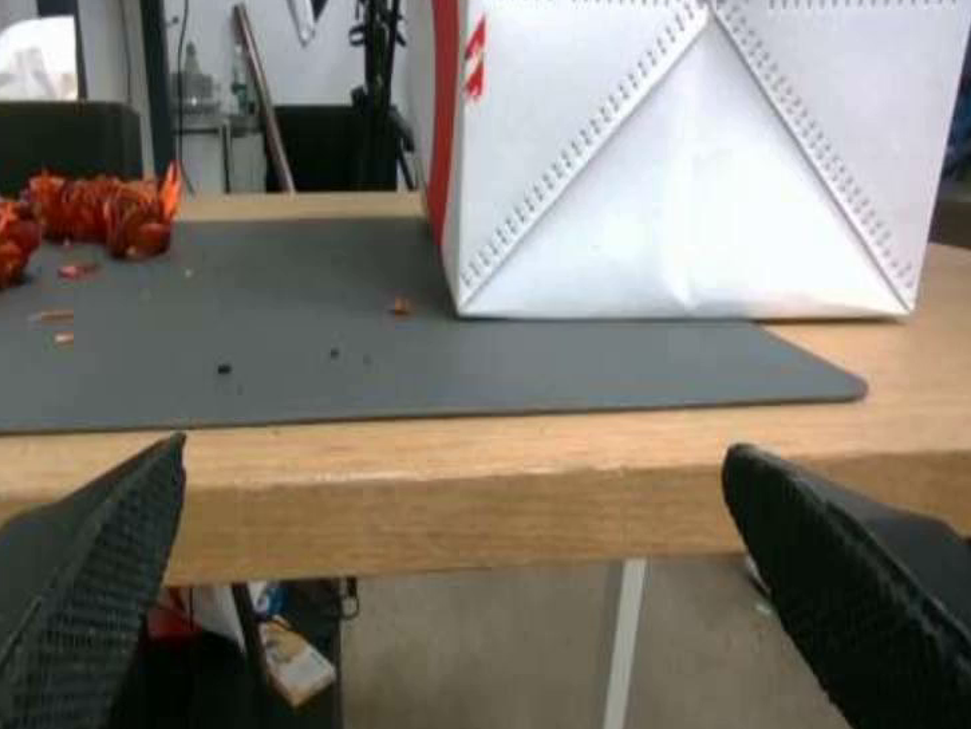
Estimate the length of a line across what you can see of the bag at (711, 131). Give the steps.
Physical span ≈ 20.0 cm
Opposite edges: (454, 131), (947, 131)
Apparent span = 947 − 454 = 493 px
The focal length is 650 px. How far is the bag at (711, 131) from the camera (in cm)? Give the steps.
Distance from the camera = focal length × physical span / apparent span = 650 × 20.0 / 493 = 26.4 cm
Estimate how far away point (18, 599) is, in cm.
7.8
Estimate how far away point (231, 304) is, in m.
0.301
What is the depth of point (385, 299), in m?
0.306
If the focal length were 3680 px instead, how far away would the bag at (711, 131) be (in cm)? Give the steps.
Distance from the camera = focal length × physical span / apparent span = 3680 × 20.0 / 493 = 149.3 cm
